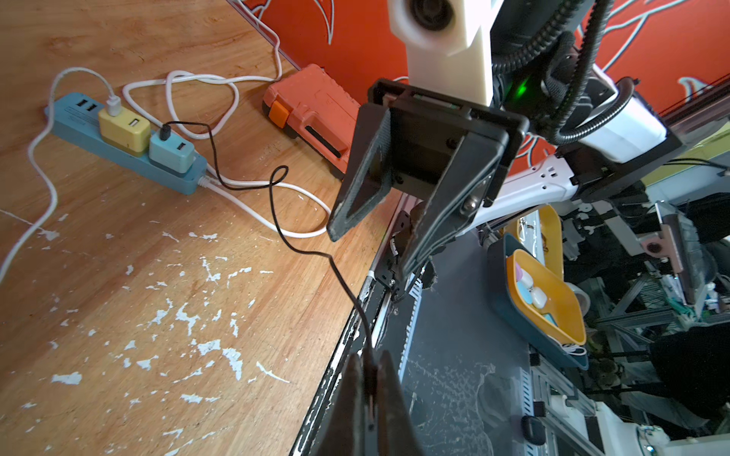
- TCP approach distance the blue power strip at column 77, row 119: 25.9 cm
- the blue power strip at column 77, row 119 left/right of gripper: Left
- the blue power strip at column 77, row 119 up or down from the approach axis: Up
